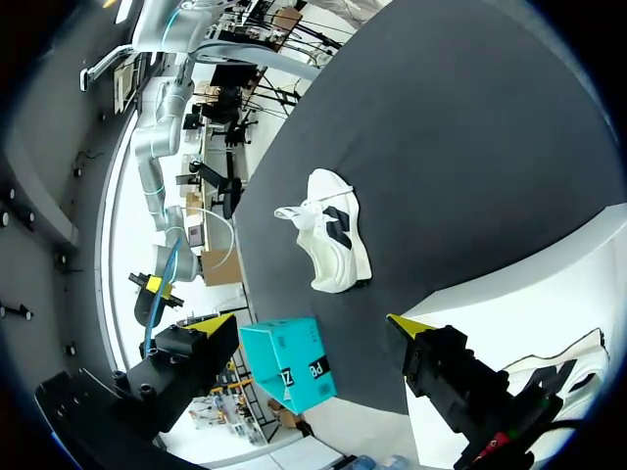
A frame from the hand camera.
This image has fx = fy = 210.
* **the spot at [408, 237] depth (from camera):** 35.2 centimeters
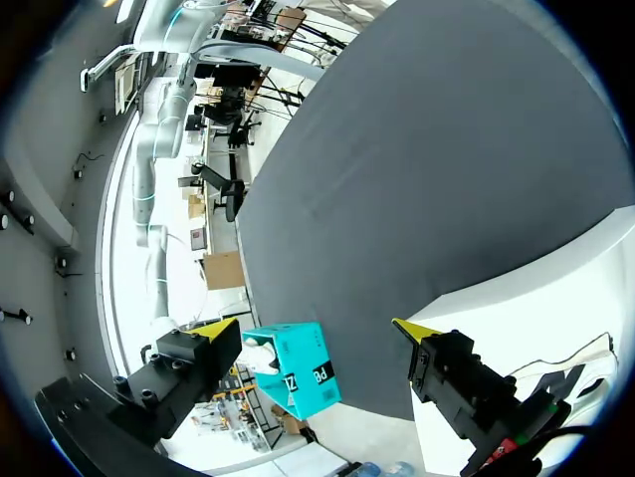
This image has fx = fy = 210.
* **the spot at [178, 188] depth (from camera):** 316.9 centimeters
